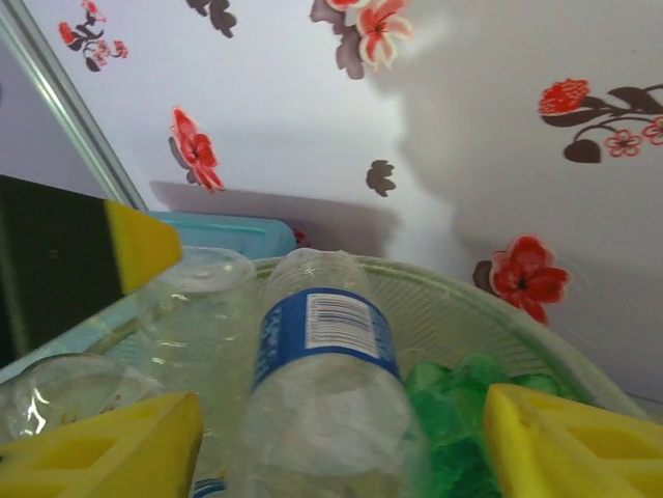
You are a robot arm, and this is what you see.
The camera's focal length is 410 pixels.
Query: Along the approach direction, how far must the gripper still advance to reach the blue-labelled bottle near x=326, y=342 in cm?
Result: 4 centimeters.
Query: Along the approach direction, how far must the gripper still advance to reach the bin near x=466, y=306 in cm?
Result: 9 centimeters.
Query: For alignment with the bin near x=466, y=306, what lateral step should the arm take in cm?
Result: Right: 6 centimeters.
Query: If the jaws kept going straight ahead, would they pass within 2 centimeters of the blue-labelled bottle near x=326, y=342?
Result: Yep.
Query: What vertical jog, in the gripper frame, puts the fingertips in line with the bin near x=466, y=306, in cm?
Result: Down: 3 centimeters.
